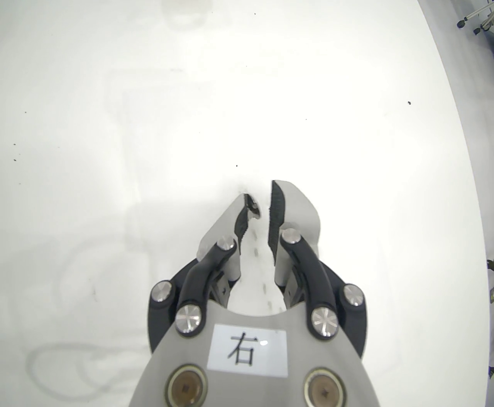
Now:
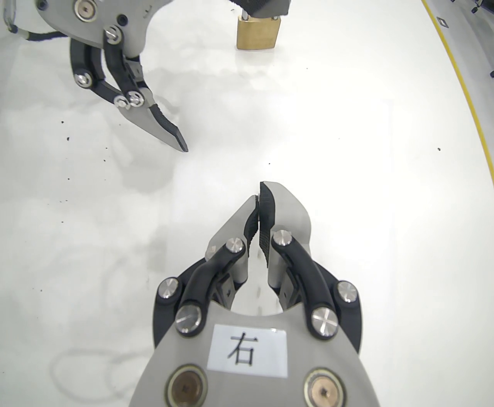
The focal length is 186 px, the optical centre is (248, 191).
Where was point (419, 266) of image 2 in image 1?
[390, 230]
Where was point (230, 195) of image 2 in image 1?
[173, 181]
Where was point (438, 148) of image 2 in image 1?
[408, 101]
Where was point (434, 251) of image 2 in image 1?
[405, 213]
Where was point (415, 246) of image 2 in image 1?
[385, 211]
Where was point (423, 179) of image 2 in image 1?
[392, 137]
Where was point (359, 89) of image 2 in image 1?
[319, 37]
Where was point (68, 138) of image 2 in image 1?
out of view
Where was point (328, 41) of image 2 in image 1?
out of view
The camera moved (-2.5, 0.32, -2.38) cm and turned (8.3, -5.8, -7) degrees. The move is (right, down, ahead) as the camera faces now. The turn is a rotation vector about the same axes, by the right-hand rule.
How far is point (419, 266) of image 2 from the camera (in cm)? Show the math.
Same point in image 1: (390, 230)
Lens distortion: too large to triangulate
Depth by eye ~ 17.1 cm
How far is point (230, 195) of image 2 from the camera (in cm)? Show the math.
Same point in image 1: (173, 181)
Lens distortion: small
Corrected for the turn = (173, 181) rotated by (-8.3, 5.8, 7) degrees = (194, 200)
Shift in x = 194 - 230 = -36 px
Pixels from centre = 194 - 248 = -54 px
Depth = (focal length * move right - pixels from centre * move ahead) / shift = (186 * (-2.5) - (-54) * (-2.38)) / (-36) = (-465 - 128.52) / (-36) = -593.52 / (-36) = 16.5 cm
